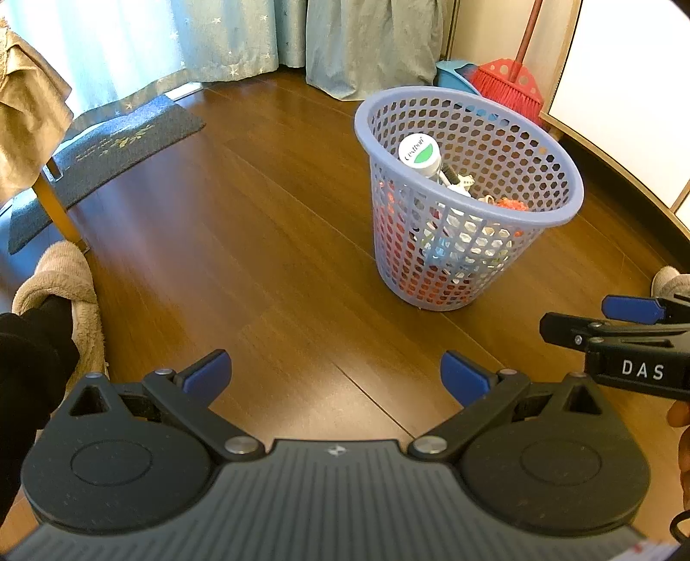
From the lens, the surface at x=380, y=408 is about 344 mm away.
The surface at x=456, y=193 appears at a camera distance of 218 mm.
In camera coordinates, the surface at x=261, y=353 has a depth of 377 mm.
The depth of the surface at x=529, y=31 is 568 mm.
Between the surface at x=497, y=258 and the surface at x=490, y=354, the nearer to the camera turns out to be the surface at x=497, y=258.
